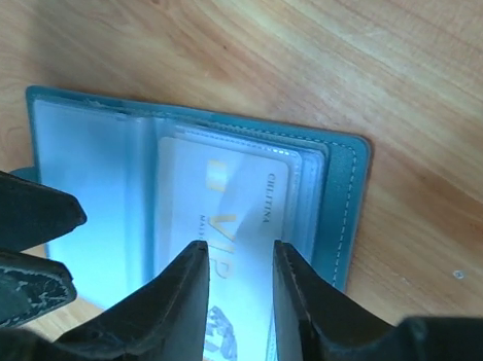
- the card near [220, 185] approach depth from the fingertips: 0.024 meters.
